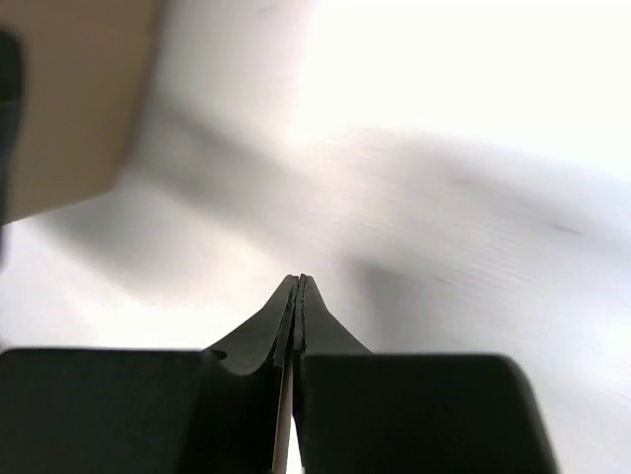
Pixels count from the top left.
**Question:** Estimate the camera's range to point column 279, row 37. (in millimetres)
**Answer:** 193

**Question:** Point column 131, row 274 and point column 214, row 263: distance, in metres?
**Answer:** 0.075

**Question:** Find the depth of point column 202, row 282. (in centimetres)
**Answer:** 25.8

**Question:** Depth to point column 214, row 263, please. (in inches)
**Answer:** 9.8

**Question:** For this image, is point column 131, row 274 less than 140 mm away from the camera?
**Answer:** No

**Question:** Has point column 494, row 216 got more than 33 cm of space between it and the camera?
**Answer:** No

